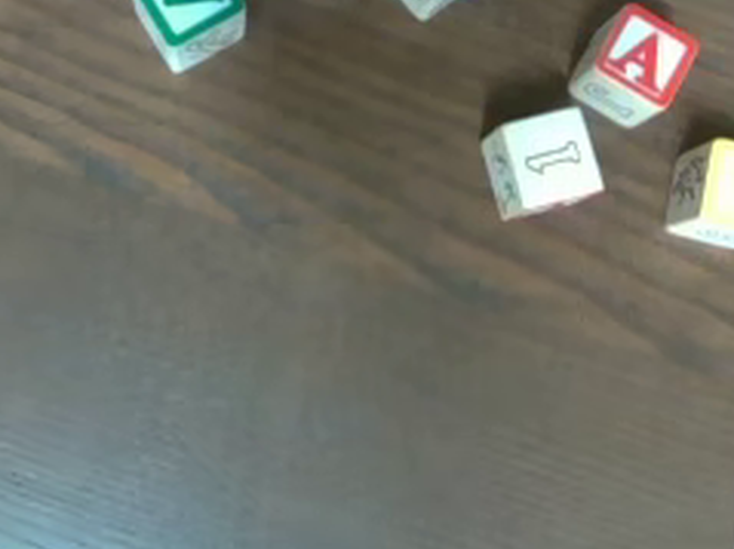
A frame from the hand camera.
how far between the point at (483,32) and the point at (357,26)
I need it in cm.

approx. 4.8 cm

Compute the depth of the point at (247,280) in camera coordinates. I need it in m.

approx. 0.354 m

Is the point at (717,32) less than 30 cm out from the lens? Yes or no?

no

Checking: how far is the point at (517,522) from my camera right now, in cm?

approx. 36.1 cm

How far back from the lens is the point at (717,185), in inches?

approx. 13.7 in

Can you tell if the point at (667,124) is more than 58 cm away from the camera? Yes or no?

no

